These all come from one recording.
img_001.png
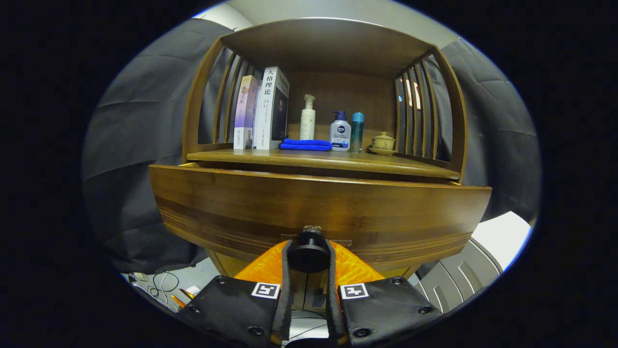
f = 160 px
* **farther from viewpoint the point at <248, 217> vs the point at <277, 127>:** The point at <277, 127>
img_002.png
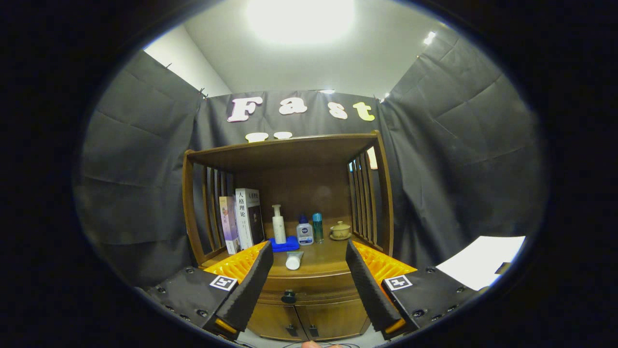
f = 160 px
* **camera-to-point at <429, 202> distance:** 33 inches
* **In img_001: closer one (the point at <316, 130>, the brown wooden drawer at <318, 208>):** The brown wooden drawer at <318, 208>
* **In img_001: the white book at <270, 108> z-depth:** 13 inches
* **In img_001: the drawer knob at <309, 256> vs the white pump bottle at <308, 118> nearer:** The drawer knob
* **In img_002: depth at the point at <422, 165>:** 37 inches
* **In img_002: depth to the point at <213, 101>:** 43 inches
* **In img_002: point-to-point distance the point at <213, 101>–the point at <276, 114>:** 27 inches
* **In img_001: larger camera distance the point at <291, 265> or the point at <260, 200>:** The point at <260, 200>
